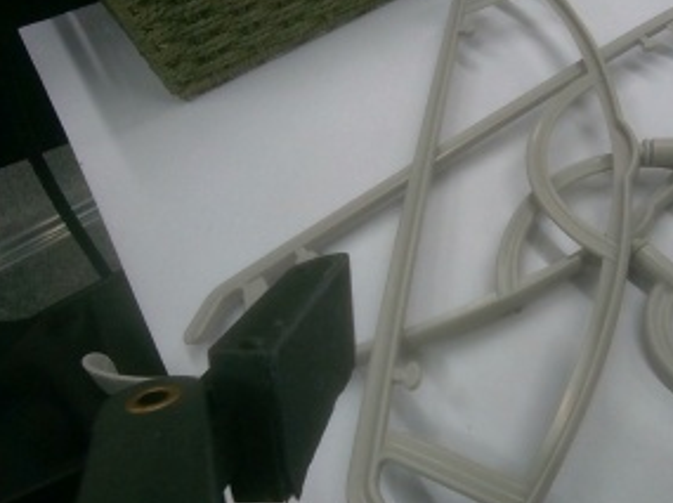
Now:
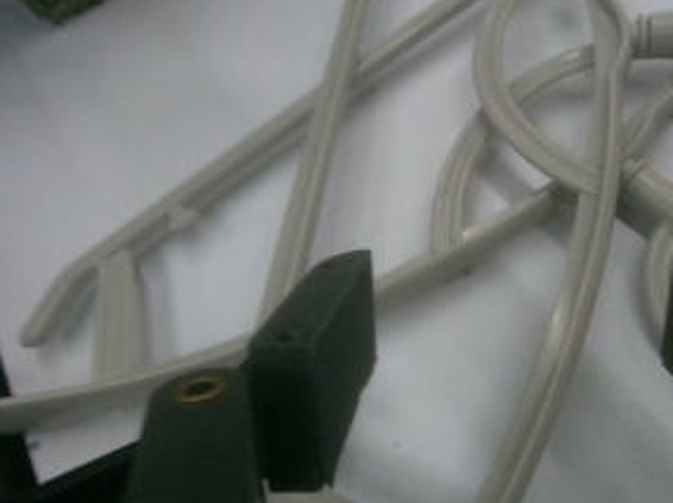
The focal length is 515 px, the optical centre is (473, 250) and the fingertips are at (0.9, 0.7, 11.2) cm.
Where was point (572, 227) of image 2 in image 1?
[597, 281]
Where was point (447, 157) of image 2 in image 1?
[506, 226]
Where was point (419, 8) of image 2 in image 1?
[481, 113]
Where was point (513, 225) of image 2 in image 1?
[552, 279]
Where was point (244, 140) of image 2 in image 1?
[353, 201]
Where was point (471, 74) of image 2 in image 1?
[524, 166]
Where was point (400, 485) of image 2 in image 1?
[470, 456]
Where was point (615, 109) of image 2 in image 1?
[627, 201]
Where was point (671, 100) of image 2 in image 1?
[665, 198]
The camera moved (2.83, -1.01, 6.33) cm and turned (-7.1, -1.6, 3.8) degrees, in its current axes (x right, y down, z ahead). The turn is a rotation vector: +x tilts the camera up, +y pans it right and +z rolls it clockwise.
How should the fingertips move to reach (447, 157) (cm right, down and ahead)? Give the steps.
Same point in image 1: (506, 226)
Lens distortion: small
Corrected for the turn = (506, 226) rotated by (7.1, 1.6, -3.8) degrees = (517, 159)
Parallax in x = 517 − 447 = 70 px
Pixels from centre = 517 − 473 = 44 px
Depth = (focal length × move right − pixels from centre × move ahead) / parallax = (515 × 2.83 − 44 × 6.33) / 70 = (1457.45 − 278.52) / 70 = 1178.93 / 70 = 16.8 cm
Right of the camera = (x − centre x) × depth / focal length = (447 − 473) × 16.8 / 515 = -0.8 cm
Down from the camera = (y − centre y) × depth / focal length = (157 − 250) × 16.8 / 515 = -3.0 cm
From the fingertips = (right, down, depth) − fingertips = (-0.8, -3.0, 16.8) − (0.9, 0.7, 11.2) = (-1.7, -3.7, 5.6) cm
If I closed now, would that point be between the fingertips? no
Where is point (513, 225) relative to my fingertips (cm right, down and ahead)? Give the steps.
Same point in image 1: (552, 279)
Lens distortion: small
Corrected for the turn = (552, 279) rotated by (7.1, 1.6, -3.8) degrees = (567, 209)
Parallax in x = 567 − 513 = 54 px
Pixels from centre = 567 − 473 = 94 px
Depth = (focal length × move right − pixels from centre × move ahead) / parallax = (515 × 2.83 − 94 × 6.33) / 54 = (1457.45 − 595.02) / 54 = 862.43 / 54 = 16.0 cm
Right of the camera = (x − centre x) × depth / focal length = (513 − 473) × 16.0 / 515 = 1.2 cm
Down from the camera = (y − centre y) × depth / focal length = (225 − 250) × 16.0 / 515 = -0.8 cm
From the fingertips = (right, down, depth) − fingertips = (1.2, -0.8, 16.0) − (0.9, 0.7, 11.2) = (0.3, -1.5, 4.8) cm
If I closed now, would that point be between the fingertips? no
